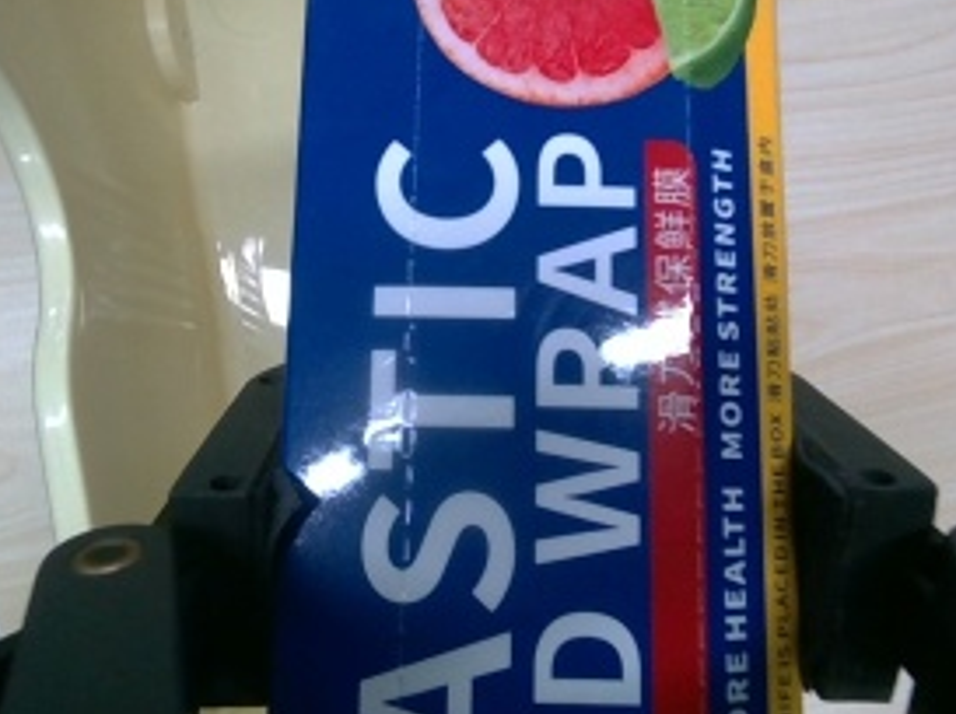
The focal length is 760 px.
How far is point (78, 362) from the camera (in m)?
0.210
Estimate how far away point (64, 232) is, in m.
0.215
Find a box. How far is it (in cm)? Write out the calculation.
Location: (541, 596)
Edges: (288, 364), (786, 364)
Apparent size = 786 - 288 = 498 px
Actual size ~ 5.4 cm
Distance from the camera = focal length * actual size / apparent size = 760 * 5.4 / 498 = 8.2 cm
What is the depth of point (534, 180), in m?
0.083
